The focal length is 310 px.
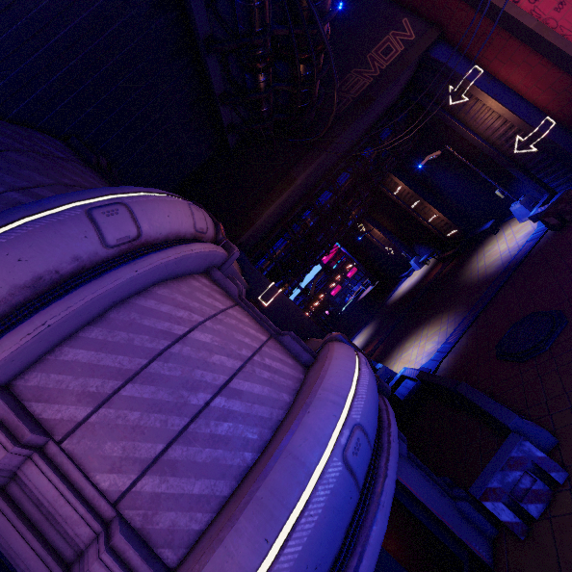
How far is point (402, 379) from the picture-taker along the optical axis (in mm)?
13845

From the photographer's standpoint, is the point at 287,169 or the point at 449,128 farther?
the point at 449,128

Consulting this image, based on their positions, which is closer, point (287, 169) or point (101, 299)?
point (101, 299)

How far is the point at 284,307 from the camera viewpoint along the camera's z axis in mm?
12110

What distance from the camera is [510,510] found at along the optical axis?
5.84 meters

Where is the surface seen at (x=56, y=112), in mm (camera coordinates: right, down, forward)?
(-5214, -3946, 6781)

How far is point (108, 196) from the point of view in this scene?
465 cm

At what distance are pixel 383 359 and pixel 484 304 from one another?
7063 millimetres

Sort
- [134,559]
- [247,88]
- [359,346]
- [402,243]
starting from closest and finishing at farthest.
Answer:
[134,559] → [247,88] → [359,346] → [402,243]

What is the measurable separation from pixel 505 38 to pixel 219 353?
16.7 metres

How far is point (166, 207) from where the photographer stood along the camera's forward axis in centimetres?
533

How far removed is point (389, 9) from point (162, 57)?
12291mm

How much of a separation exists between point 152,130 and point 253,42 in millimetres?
3876

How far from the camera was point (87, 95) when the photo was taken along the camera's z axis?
7055 millimetres

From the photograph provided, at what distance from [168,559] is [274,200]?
11.0m

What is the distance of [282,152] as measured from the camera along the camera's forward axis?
12.9 m

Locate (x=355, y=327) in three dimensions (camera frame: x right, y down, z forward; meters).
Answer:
(7.50, 4.49, 33.57)

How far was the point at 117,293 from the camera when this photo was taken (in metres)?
4.34

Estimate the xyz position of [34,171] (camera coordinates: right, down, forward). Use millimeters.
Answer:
(-4512, -2046, 5368)

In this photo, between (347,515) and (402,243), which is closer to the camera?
(347,515)

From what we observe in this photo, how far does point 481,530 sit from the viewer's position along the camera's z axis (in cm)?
609

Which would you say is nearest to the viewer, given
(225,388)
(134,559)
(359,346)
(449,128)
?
(134,559)

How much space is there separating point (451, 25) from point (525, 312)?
41.4 feet
